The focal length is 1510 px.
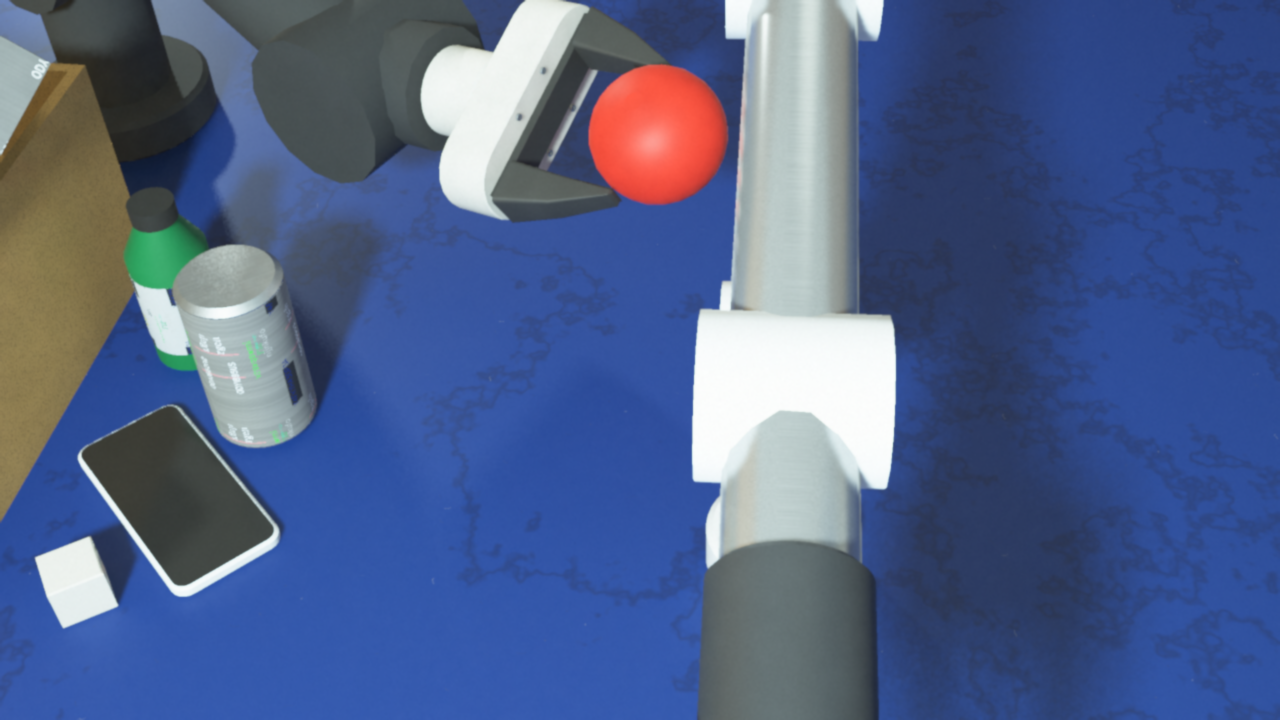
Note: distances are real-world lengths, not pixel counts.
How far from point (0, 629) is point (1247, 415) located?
0.78 meters

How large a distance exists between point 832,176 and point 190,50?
824 millimetres

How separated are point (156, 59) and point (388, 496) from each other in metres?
0.47

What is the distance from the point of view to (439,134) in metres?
0.99

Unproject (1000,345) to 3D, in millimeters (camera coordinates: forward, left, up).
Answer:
(1019, -244, 10)

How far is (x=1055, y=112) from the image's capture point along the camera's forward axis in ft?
3.96

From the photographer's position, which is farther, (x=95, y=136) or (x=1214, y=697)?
(x=95, y=136)

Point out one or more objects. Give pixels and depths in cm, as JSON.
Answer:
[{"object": "can", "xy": [246, 344], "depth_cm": 90.6}, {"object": "bottle", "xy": [158, 268], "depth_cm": 96.3}]

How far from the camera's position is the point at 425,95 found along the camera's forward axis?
0.96m

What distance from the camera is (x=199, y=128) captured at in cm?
121.8

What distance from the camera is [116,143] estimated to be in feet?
3.87

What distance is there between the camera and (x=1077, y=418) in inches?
38.18

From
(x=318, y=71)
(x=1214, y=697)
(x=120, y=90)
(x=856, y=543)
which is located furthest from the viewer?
(x=120, y=90)

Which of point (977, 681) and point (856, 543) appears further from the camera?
point (977, 681)

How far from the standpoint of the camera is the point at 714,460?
1.709 ft

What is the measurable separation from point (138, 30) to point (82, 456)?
0.38 metres

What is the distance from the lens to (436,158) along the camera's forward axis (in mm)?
1187

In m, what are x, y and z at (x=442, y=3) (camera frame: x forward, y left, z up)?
(1.007, 0.132, 0.238)
